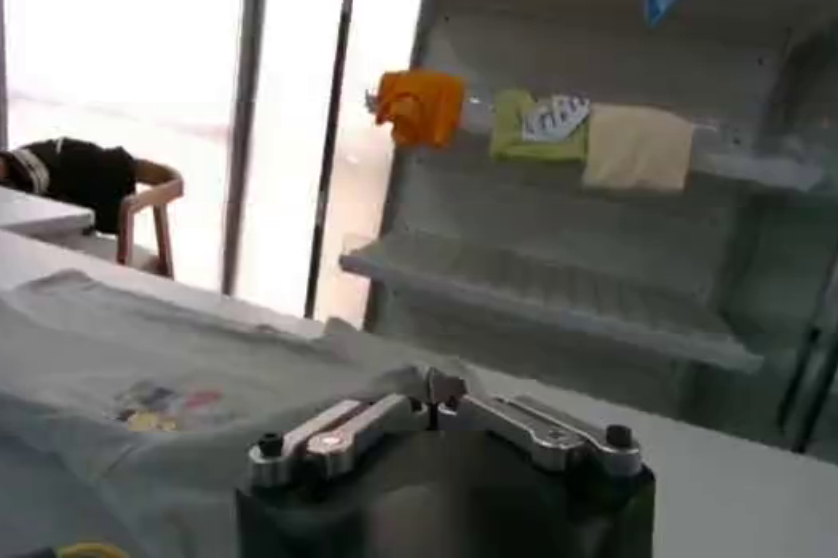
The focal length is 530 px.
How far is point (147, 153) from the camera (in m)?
2.11
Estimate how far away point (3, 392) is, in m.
0.41
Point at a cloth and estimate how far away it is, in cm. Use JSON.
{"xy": [420, 94], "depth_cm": 110.1}
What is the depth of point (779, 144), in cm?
117.2
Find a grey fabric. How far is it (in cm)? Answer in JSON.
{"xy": [27, 472], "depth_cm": 34.3}
